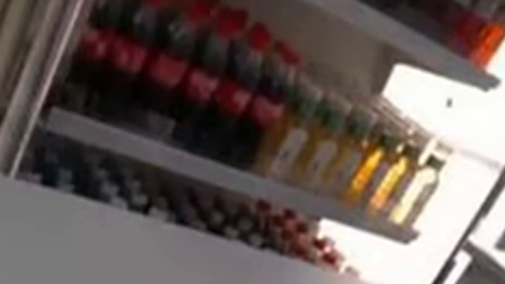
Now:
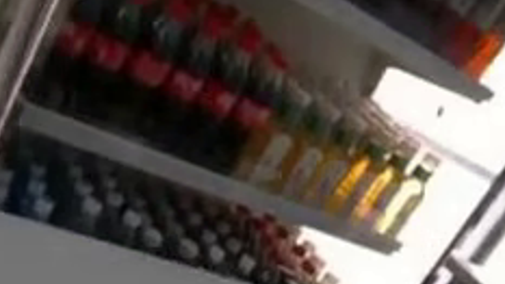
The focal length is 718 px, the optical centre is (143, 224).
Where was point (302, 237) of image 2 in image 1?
[322, 232]
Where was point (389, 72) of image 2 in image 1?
[397, 69]
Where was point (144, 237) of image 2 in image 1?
hidden
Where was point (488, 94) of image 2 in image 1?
[495, 81]
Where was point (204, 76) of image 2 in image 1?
[219, 75]
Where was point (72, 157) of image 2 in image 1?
[97, 159]
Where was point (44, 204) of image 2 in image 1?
hidden
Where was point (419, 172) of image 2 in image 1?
[432, 161]
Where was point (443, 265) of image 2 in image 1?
[461, 250]
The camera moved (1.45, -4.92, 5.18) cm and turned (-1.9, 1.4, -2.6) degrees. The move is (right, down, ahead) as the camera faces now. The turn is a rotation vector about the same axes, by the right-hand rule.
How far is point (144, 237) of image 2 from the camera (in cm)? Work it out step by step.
Same point in image 1: hidden, so can't triangulate
Depth by eye ≈ 128.2 cm
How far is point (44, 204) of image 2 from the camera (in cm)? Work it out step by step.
Same point in image 1: hidden, so can't triangulate
Depth by eye ≈ 118.8 cm
